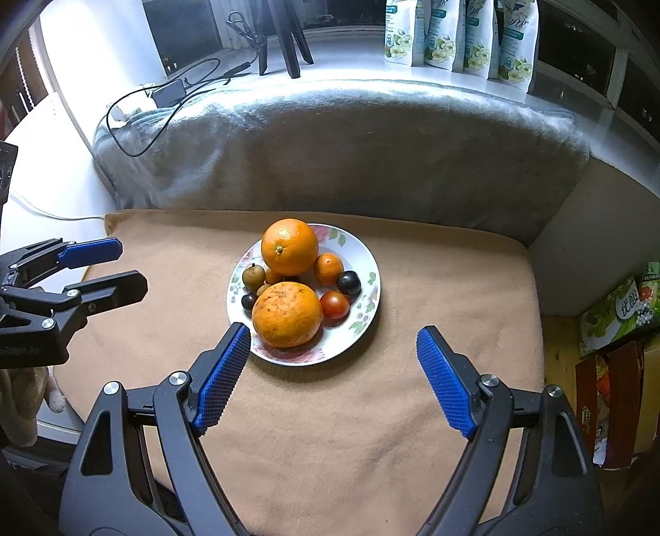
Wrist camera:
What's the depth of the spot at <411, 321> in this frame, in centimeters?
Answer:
about 27.3 cm
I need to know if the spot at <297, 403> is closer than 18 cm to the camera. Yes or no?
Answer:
no
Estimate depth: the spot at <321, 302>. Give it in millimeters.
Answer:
about 273 mm
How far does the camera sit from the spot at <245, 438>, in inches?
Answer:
about 8.6 in
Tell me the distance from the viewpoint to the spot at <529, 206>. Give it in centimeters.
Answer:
about 24.6 cm
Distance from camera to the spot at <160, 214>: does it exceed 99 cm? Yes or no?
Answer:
no
